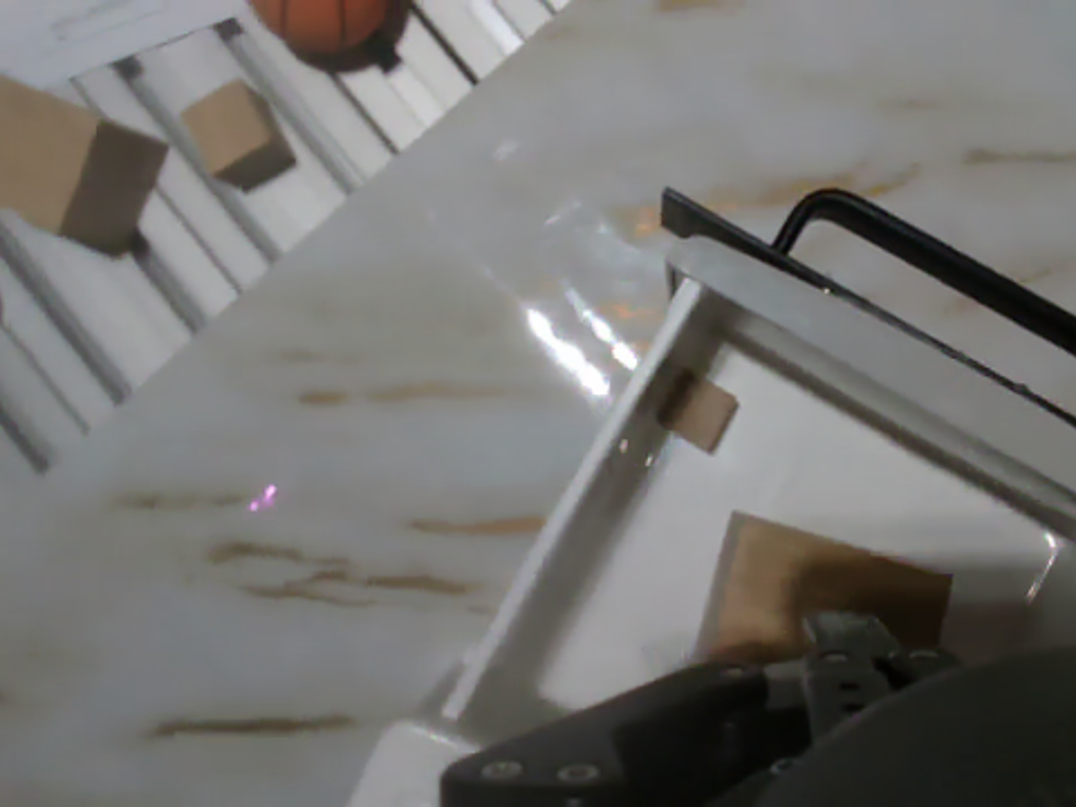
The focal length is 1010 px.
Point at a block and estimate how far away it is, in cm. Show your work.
Location: (54, 164)
Endpoints: (34, 225), (81, 109)
Apparent size = √((81 - 34)² + (225 - 109)²) = 125 px
Real size ≈ 5.1 cm
Depth = focal length · real size / apparent size = 1010 · 5.1 / 125 = 41.2 cm
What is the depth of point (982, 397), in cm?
25.6
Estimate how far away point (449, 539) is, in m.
0.45
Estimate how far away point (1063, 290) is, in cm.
44.2
